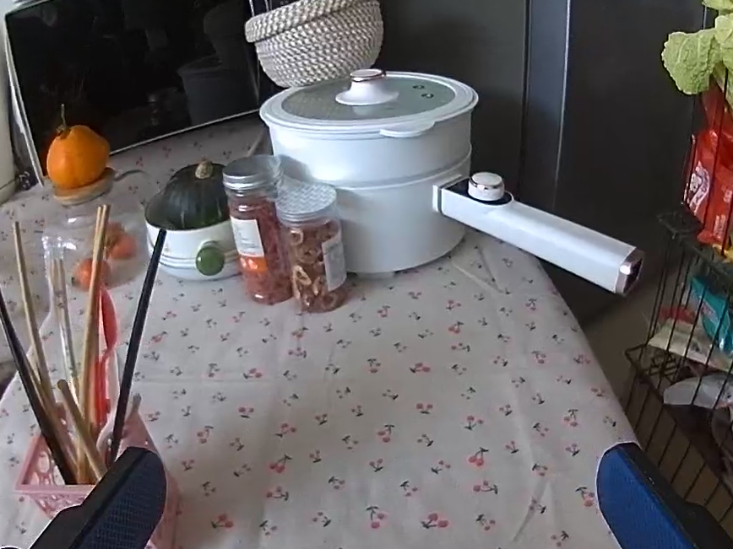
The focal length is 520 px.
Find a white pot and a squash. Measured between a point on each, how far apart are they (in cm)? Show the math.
White pot: pixel (387, 140), depth ≈ 45.6 cm
Squash: pixel (194, 201), depth ≈ 54.6 cm
Gap in the image plane ≈ 21.6 cm
Depth gap = 54.6 − 45.6 = 9.0 cm
Distance = √(gap in the image plane² + depth gap²) = √(21.6² + 9.0²) = 23.4 cm
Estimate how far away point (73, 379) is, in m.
0.293
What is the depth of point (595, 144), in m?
0.675
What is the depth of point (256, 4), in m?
0.615
